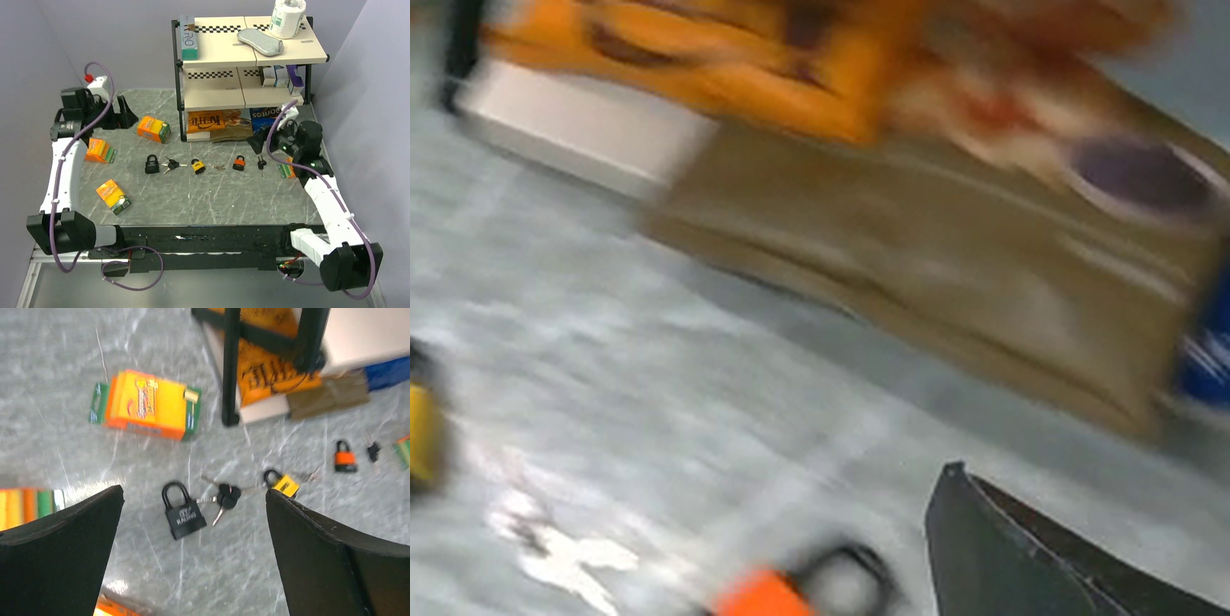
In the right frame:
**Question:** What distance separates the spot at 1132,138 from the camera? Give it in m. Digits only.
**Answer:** 0.375

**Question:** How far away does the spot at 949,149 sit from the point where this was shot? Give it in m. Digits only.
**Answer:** 0.386

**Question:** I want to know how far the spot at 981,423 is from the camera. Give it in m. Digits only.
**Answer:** 0.408

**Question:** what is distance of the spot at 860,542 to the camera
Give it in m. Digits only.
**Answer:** 0.392

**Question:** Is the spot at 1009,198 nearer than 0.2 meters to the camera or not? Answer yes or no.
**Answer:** no

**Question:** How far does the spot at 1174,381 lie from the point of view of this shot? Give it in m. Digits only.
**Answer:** 0.363

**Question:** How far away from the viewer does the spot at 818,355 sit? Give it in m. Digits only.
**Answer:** 0.426

